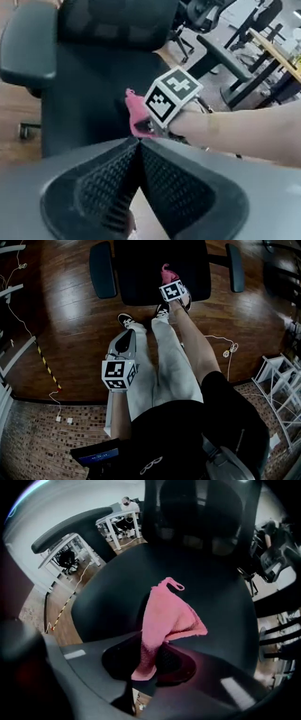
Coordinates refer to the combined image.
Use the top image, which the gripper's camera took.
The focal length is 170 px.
measured depth of the spot at (205,2) = 49 inches
sensor-to-spot at (70,123) distance = 14 inches
distance from camera to the spot at (167,192) = 4 inches
the spot at (228,46) depth from viewpoint = 70 inches
depth of the spot at (59,33) = 17 inches
